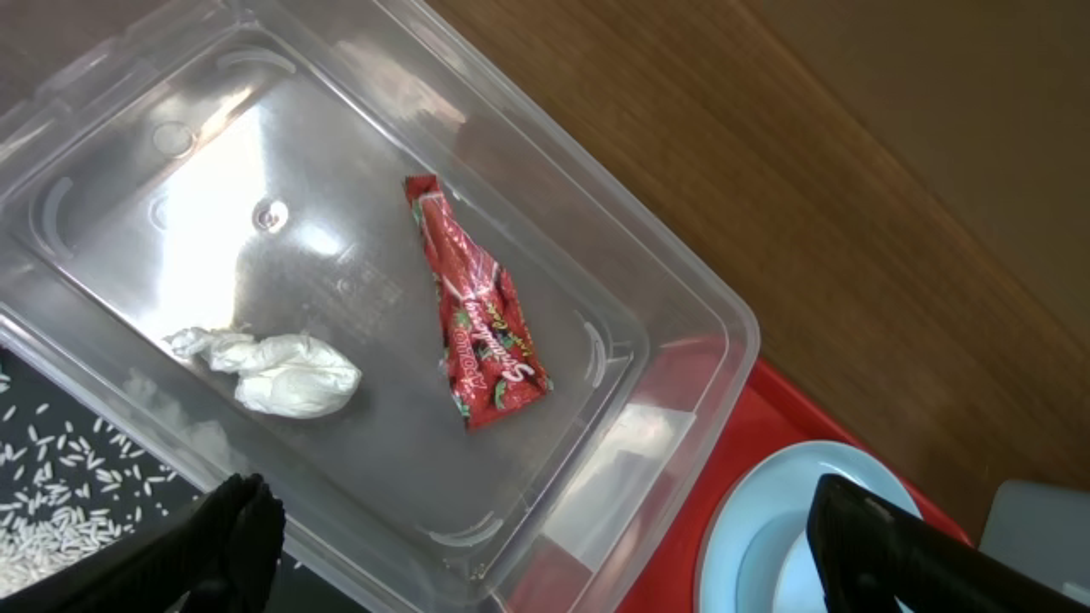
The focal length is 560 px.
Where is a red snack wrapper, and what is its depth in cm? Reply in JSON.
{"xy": [498, 373], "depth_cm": 29.6}
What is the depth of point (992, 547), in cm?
40.2
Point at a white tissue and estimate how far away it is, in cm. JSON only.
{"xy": [297, 377], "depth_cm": 24.7}
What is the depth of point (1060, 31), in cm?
55.7
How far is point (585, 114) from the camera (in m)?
0.362
